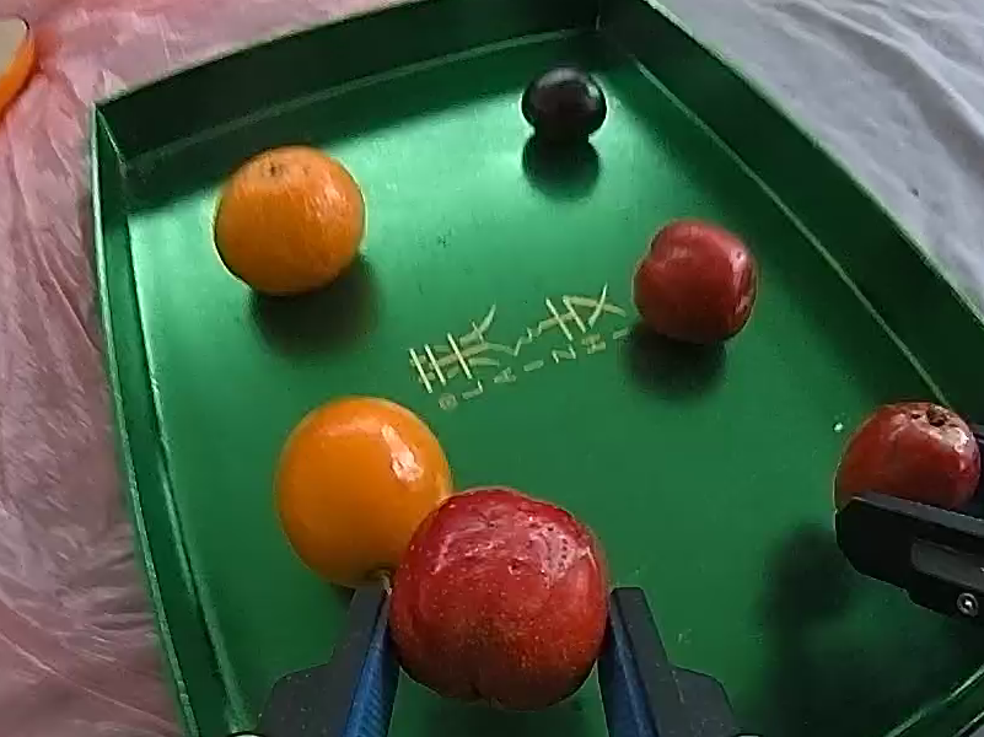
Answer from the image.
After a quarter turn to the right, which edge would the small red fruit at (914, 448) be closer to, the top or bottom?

bottom

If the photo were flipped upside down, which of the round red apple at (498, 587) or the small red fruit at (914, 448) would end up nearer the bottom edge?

the small red fruit

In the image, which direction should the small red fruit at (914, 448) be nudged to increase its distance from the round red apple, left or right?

right

